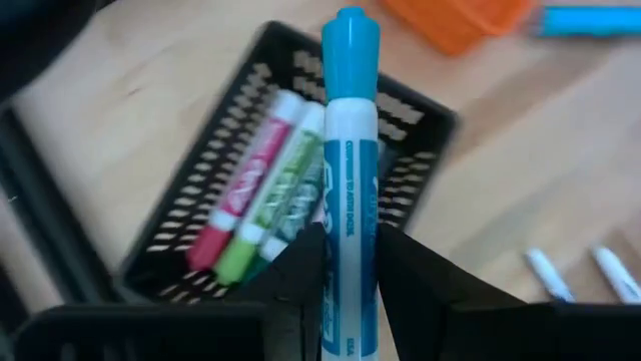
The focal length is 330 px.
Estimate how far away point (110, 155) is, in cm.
21.5
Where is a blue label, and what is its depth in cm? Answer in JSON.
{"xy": [368, 144], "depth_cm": 9.8}
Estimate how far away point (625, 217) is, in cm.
20.9
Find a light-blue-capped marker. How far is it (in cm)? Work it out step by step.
Location: (353, 31)
Edge pixels: (324, 183), (376, 184)
Size in pixels = sqrt((376 - 324)^2 + (184 - 183)^2) = 52 px
Actual size ≈ 1.6 cm
Distance from the camera = focal length * actual size / size in pixels = 330 * 1.6 / 52 = 10.2 cm
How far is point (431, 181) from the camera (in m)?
0.160
